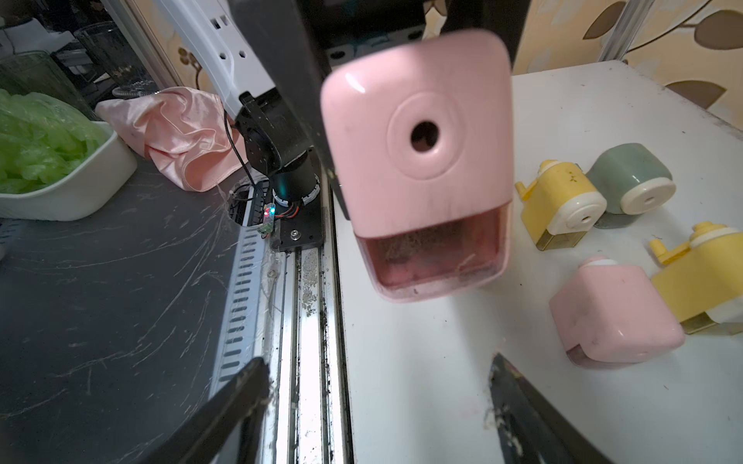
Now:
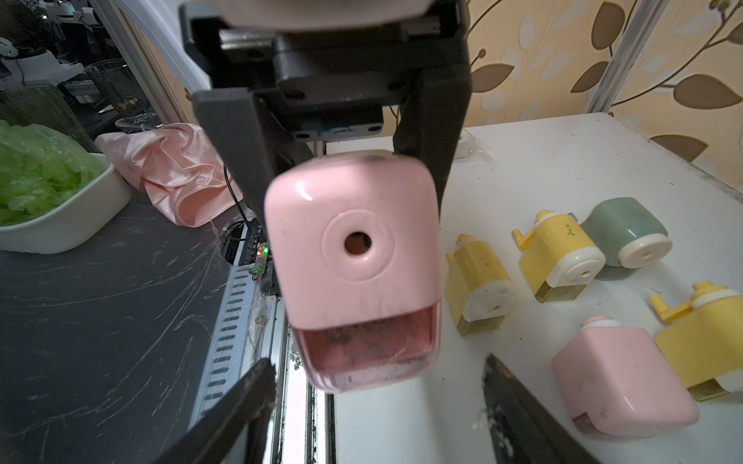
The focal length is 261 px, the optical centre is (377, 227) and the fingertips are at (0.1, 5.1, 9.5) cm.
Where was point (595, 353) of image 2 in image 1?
[590, 289]
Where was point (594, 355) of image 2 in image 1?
[589, 290]
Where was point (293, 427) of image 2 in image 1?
[308, 364]
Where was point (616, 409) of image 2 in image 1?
[607, 336]
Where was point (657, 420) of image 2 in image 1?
[645, 343]
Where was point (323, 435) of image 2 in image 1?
[335, 371]
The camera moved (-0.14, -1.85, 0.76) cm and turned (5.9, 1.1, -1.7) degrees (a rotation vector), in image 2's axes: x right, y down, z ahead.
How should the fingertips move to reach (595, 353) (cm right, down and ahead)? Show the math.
Match in image 1: (590, 289)
Lens distortion: small, but non-square pixels can throw off triangulation
Depth ≈ 21.1 cm
Right of the camera ≈ 17.7 cm
Down from the camera ≈ 9.6 cm
From the fingertips = (right, down, depth) − fingertips = (17.7, 9.6, 21.1) − (0.1, 5.1, 9.5) = (17.6, 4.5, 11.6) cm
Between the fingers? no
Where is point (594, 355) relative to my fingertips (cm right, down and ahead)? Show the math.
Match in image 1: (589, 290)
Lens distortion: small, but non-square pixels can throw off triangulation
Depth ≈ 21.2 cm
Right of the camera ≈ 17.7 cm
Down from the camera ≈ 9.7 cm
From the fingertips = (right, down, depth) − fingertips = (17.7, 9.7, 21.2) − (0.1, 5.1, 9.5) = (17.6, 4.6, 11.7) cm
Between the fingers? no
